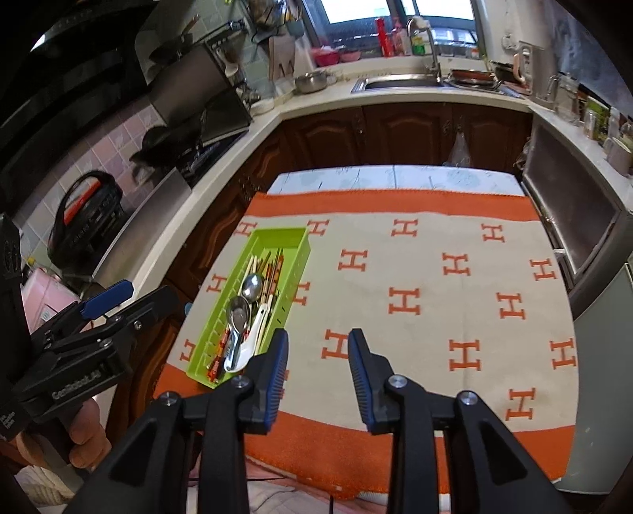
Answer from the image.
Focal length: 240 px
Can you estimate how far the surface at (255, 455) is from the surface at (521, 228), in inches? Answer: They're about 23.1 in apart.
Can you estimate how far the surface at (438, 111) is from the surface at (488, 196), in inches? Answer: They're about 22.1 in apart.
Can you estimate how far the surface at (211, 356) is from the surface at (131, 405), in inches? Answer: They're about 10.9 in apart.
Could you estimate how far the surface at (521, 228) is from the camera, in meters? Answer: Its depth is about 0.339 m.
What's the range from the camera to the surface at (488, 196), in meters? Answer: It's 0.407 m away.
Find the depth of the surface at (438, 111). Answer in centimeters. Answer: Looks like 70.4 cm.
